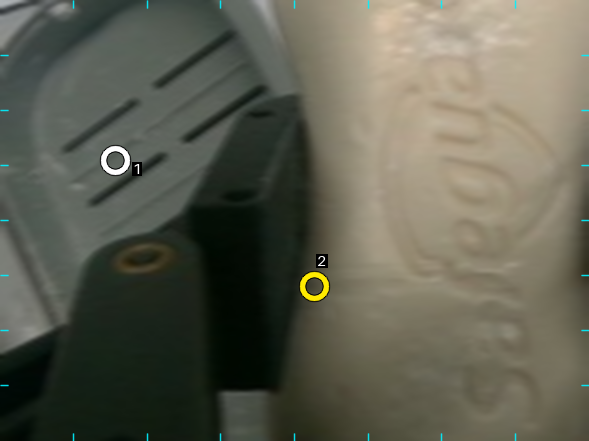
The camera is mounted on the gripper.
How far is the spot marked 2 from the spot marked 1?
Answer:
~4.0 inches
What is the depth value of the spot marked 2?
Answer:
Maybe 3.7 inches.
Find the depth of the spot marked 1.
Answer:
I'd estimate 7.1 inches.
